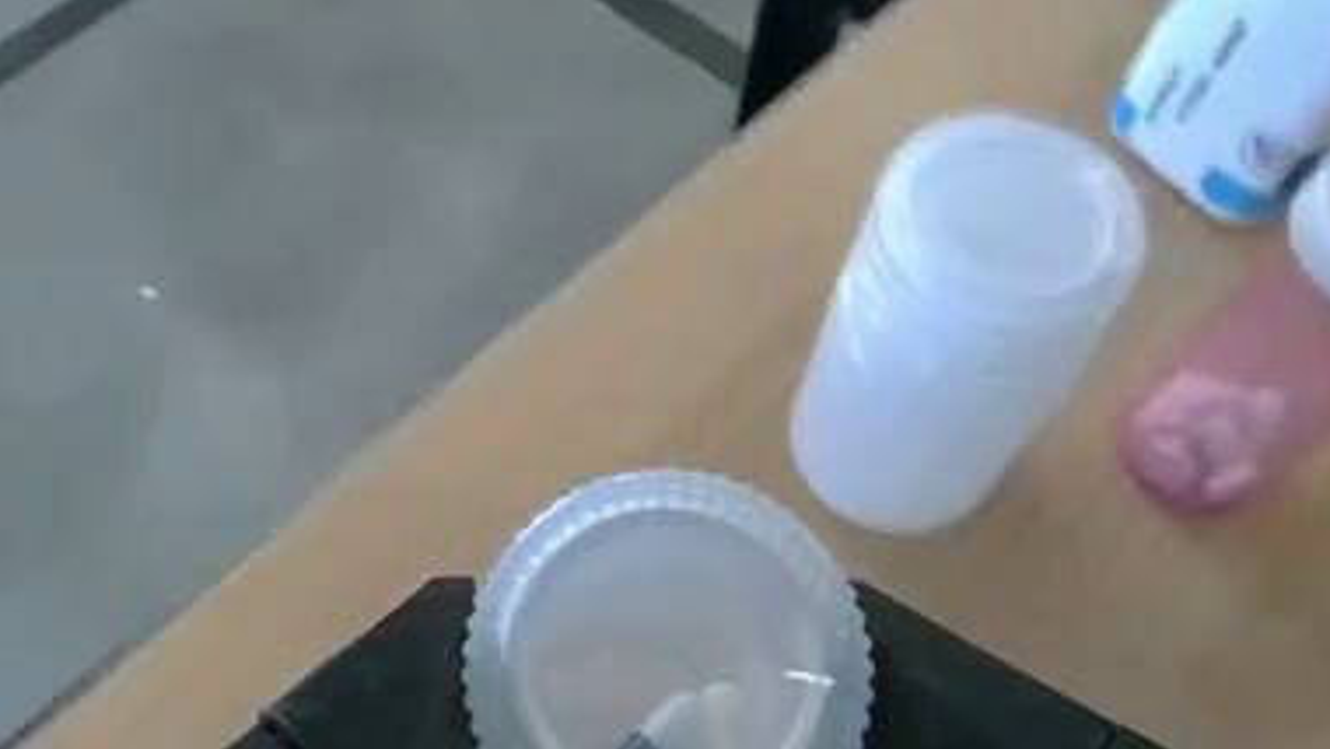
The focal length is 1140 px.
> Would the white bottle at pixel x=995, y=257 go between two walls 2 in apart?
Yes.
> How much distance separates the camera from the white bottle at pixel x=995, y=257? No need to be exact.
Approx. 5 in.
